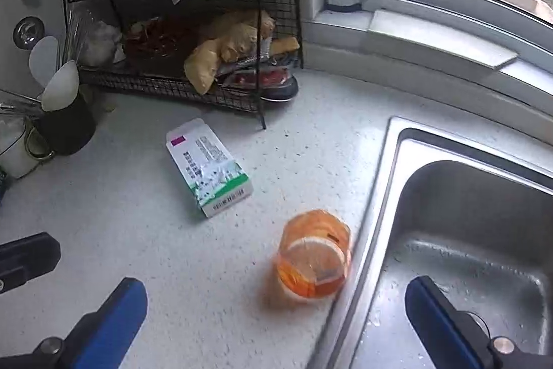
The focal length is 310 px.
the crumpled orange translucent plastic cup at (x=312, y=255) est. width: 0.053 m
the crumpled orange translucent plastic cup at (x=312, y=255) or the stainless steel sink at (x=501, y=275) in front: The crumpled orange translucent plastic cup
